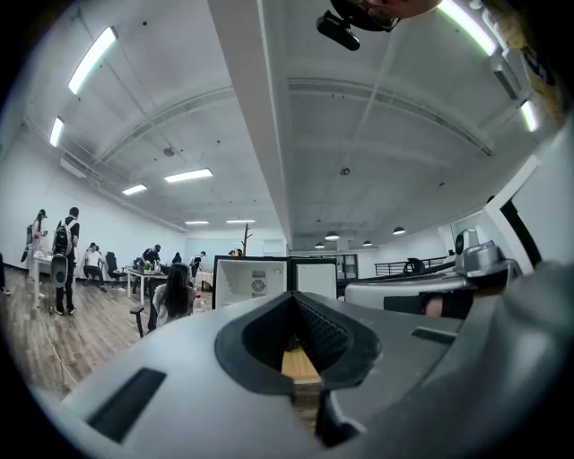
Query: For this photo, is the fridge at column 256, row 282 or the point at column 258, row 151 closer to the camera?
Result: the fridge at column 256, row 282
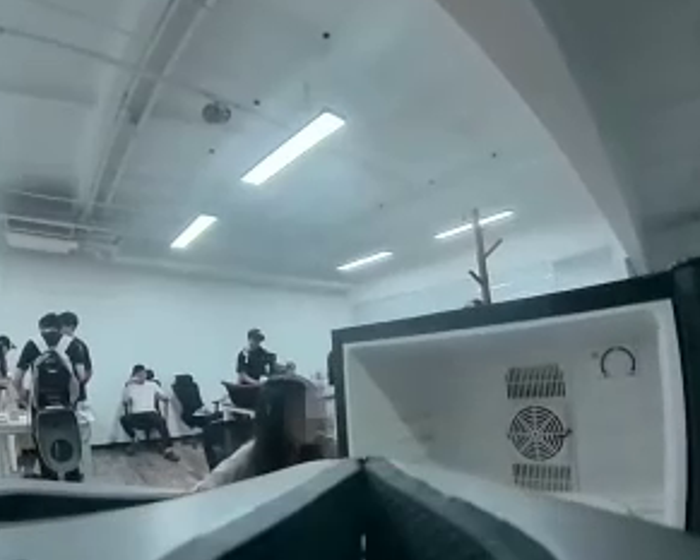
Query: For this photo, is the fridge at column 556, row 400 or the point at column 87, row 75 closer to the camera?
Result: the fridge at column 556, row 400
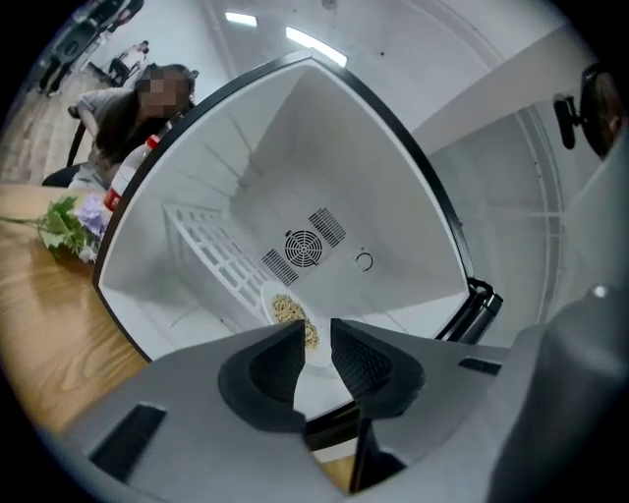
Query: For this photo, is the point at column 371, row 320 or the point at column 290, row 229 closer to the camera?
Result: the point at column 371, row 320
